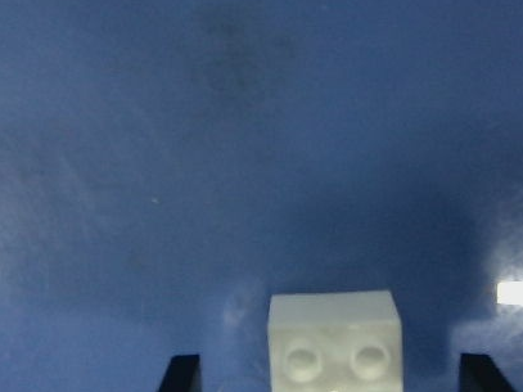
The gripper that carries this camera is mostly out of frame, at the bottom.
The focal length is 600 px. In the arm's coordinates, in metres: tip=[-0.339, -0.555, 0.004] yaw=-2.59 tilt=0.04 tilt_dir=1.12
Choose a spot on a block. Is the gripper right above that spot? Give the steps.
Block: at (334, 343)
Going straight down, the gripper lands at: (334, 376)
Gap right in the picture ≈ 0.000 m
Gap up in the picture ≈ 0.015 m
Picture right, in the arm's axes = (cos(yaw), sin(yaw)) = (cos(-2.59), sin(-2.59)) = (-0.852, -0.524)
Picture up, in the arm's axes = (-sin(yaw), cos(yaw)) = (0.524, -0.852)
Move = gap right × picture right + gap up × picture up = 0.000 × (-0.852, -0.524) + 0.015 × (0.524, -0.852) = (0.008, -0.013) m
Goal = tip + move = (-0.339, -0.555) + (0.008, -0.013) = (-0.331, -0.568) m
Distance to move = √(0.008² + (-0.013)²) = 0.015 m
Lined up (within 0.02 m)? 0.015 < 0.02, so yes
